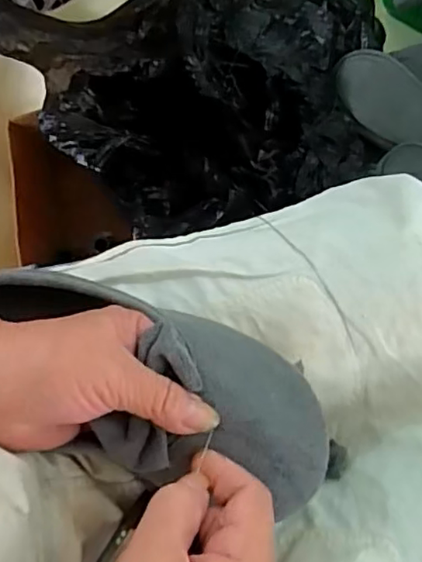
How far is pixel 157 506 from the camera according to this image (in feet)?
0.909

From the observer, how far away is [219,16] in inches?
27.62

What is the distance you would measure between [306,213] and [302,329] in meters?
0.105

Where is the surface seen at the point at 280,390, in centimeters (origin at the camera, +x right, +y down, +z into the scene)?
(4.0, 5.9, 32.7)

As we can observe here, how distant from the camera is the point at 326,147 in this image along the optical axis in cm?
72.1

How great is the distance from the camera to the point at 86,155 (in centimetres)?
61.8

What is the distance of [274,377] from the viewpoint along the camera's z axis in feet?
1.088

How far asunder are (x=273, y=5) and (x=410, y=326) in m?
0.553

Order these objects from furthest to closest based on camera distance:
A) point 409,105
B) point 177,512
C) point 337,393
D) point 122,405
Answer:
point 409,105, point 337,393, point 122,405, point 177,512

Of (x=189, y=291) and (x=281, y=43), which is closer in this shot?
(x=189, y=291)

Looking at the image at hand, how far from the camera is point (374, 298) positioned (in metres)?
0.373

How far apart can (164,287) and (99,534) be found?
151mm

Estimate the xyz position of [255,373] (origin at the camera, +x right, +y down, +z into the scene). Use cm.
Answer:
(2.6, 5.0, 33.2)

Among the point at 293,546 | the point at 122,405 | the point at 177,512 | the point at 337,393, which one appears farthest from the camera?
the point at 337,393

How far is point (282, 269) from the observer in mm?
384

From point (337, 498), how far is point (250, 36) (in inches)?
23.25

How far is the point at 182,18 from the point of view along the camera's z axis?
686mm

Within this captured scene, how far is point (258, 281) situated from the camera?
0.386m

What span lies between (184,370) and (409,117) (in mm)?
552

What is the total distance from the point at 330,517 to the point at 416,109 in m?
0.543

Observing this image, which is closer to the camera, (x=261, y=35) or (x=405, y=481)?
(x=405, y=481)

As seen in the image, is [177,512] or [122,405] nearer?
[177,512]

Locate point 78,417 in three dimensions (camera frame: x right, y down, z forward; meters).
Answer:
(-0.062, 0.065, 0.301)
